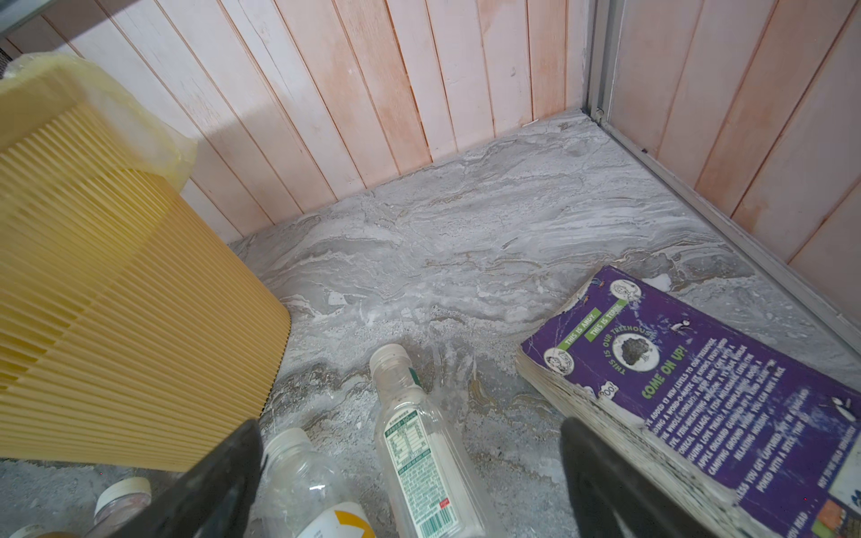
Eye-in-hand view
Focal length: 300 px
> For someone standing in front of the camera and facing it, is the purple book to their right or left?
Left
> If a spotlight crossed the photo starting at the right edge, would it light the purple book after or before lighting the centre?
Before
> After applying np.flipud to the image, which would appear lower, the bottle located at (437, 496) or the purple book?
The purple book
